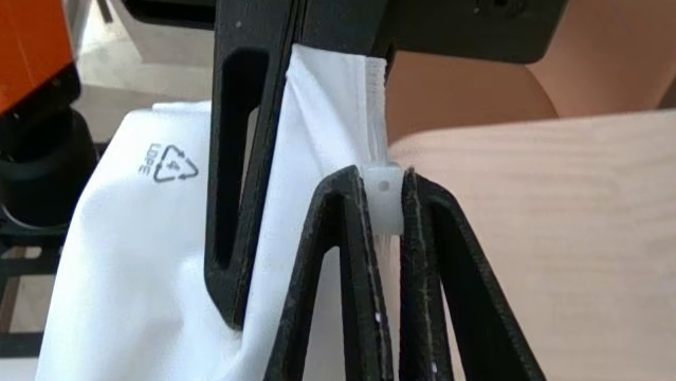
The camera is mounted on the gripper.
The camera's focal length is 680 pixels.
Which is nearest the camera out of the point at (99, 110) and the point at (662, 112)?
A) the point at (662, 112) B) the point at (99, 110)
A

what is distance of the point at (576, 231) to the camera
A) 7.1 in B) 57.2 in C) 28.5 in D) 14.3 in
D

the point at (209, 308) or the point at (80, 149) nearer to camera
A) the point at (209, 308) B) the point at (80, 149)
A

